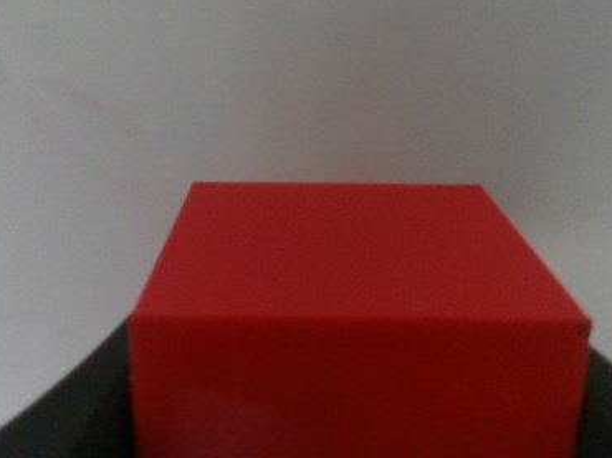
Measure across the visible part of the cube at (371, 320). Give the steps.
True size ≈ 5.6 cm
Edge pixels: (129, 320), (588, 320)
Size in pixels = 588 − 129 = 459 px
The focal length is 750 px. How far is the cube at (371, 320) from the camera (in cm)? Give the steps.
Depth = focal length × true size ÷ size in pixels = 750 × 5.6 ÷ 459 = 9.2 cm
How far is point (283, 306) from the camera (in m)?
0.094
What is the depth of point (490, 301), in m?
0.098
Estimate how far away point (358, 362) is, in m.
0.093
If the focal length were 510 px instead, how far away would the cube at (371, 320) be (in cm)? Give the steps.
Depth = focal length × true size ÷ size in pixels = 510 × 5.6 ÷ 459 = 6.2 cm
